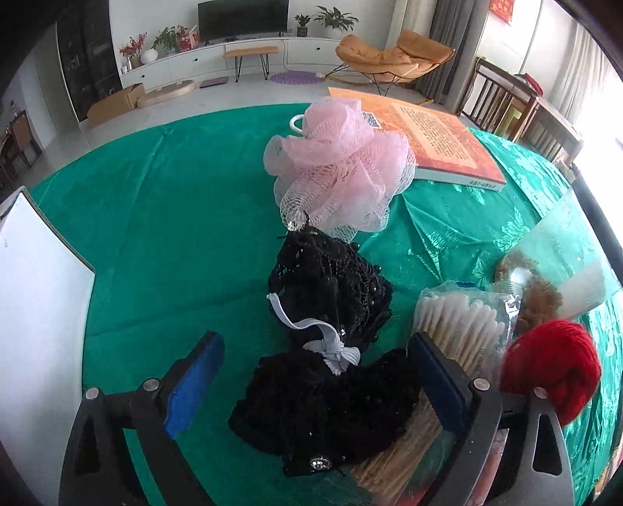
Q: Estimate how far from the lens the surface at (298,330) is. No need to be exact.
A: 4 inches
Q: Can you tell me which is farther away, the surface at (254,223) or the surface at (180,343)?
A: The surface at (254,223)
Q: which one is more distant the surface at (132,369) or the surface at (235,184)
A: The surface at (235,184)
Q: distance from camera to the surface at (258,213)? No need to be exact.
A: 6 inches
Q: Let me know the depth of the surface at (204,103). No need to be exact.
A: 54 inches
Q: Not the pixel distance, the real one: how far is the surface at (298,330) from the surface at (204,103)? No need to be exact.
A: 78 inches
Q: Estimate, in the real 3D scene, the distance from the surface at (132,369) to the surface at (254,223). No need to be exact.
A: 5 inches
